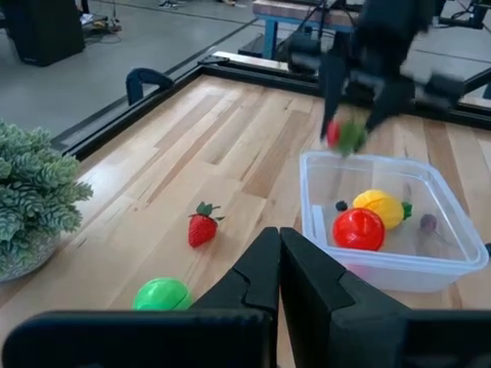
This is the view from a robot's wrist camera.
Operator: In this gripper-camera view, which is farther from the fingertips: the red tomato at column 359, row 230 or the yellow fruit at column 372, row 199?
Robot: the yellow fruit
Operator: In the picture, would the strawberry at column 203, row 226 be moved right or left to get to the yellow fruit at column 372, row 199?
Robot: right
